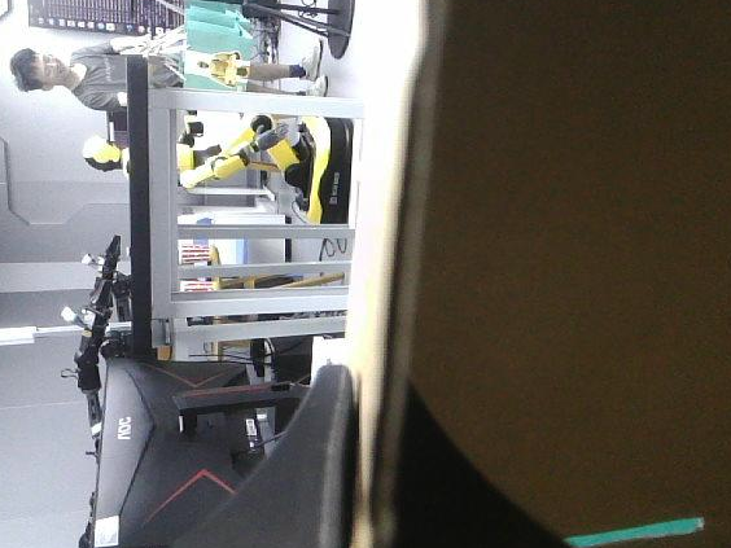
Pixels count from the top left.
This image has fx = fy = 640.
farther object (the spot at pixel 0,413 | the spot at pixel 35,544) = The spot at pixel 0,413
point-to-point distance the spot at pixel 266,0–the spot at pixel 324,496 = 4.18 meters
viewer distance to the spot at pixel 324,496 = 0.08 meters
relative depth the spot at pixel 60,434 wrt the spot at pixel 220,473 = 1.93 meters
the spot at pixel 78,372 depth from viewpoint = 2.02 meters
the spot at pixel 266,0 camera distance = 3.85 meters
